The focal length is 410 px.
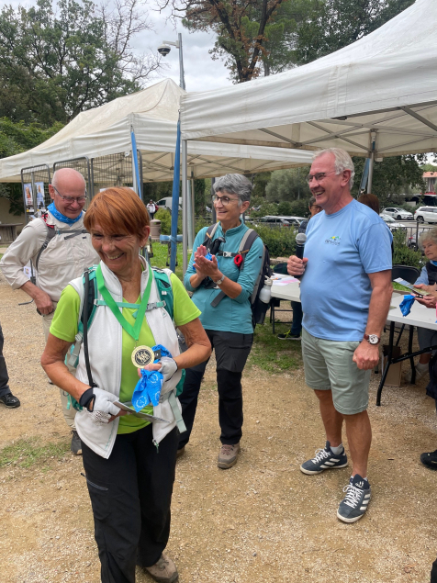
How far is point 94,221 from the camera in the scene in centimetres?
137

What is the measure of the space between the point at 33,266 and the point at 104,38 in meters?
34.6

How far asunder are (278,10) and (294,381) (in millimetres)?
28327

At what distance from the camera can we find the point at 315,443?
312 cm

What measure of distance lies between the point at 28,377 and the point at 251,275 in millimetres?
3098

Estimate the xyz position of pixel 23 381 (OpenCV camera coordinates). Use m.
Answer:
(-2.05, 0.94, 4.34)

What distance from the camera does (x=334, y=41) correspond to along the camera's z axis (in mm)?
22664

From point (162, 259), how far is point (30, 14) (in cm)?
2866

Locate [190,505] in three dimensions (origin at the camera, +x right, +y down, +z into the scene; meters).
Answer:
(-0.17, 1.28, 2.47)

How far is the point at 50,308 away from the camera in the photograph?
2845 millimetres

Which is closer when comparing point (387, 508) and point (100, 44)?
point (387, 508)

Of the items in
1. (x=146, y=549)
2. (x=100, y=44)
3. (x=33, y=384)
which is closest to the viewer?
(x=146, y=549)

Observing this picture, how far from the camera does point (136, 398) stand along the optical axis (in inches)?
52.9

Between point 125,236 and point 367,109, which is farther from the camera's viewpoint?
point 367,109

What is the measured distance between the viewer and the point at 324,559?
2.07 metres

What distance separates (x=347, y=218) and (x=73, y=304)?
1498 mm

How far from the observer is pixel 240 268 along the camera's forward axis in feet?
8.43

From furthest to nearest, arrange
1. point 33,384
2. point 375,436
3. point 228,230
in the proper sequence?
1. point 33,384
2. point 375,436
3. point 228,230

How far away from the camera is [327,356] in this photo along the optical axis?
2.33 meters

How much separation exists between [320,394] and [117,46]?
34846 mm

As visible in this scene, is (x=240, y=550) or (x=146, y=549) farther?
(x=240, y=550)

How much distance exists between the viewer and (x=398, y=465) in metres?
2.84

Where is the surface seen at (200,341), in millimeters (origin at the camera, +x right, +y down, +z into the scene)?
(-72, 204, 1675)
